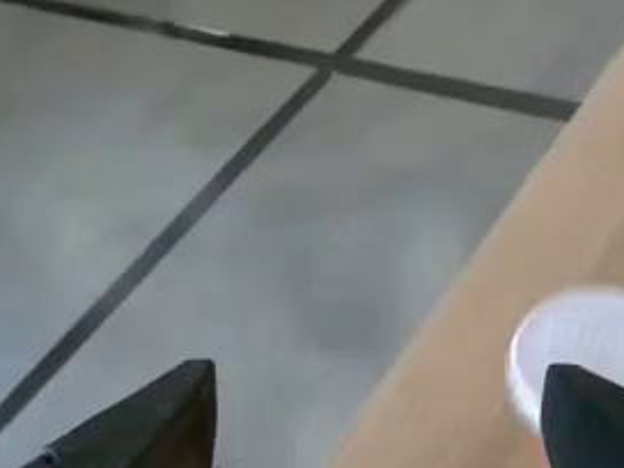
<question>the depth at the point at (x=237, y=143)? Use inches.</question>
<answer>80 inches.</answer>
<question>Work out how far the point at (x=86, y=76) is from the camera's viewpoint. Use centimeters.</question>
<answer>262 centimeters.</answer>
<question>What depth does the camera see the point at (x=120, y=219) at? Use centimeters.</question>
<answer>200 centimeters.</answer>
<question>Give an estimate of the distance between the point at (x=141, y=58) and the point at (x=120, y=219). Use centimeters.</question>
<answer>80 centimeters.</answer>
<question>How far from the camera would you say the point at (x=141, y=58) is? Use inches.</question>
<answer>101 inches.</answer>
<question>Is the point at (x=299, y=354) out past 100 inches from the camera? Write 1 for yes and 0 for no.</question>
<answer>0</answer>
